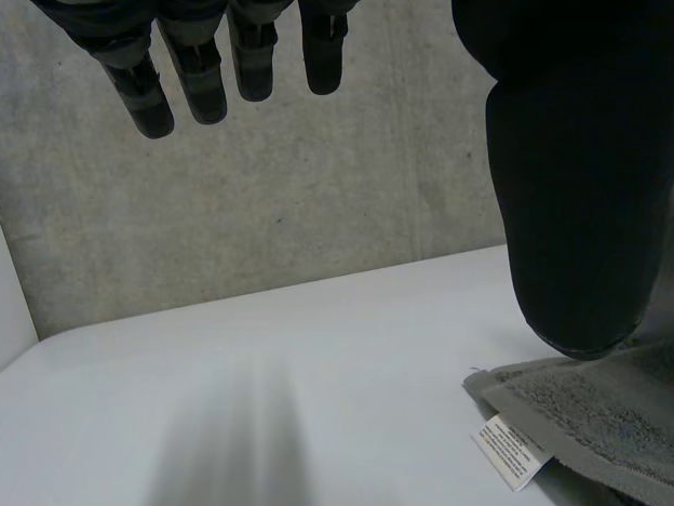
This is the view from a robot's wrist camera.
What depth does the camera see point <414, 393> at, in mm?
=> about 368 millimeters
What depth does the camera see point <360, 423> at, in mm?
=> about 341 millimeters
What depth does the camera see point <211, 413> at, in mm?
=> about 377 millimeters
What depth does the camera see point <217, 302> at, in mm?
=> about 612 millimeters
What depth does the camera see point <408, 418> at, in mm?
=> about 336 millimeters
What depth does the camera see point <194, 385> at, in mm?
=> about 421 millimeters
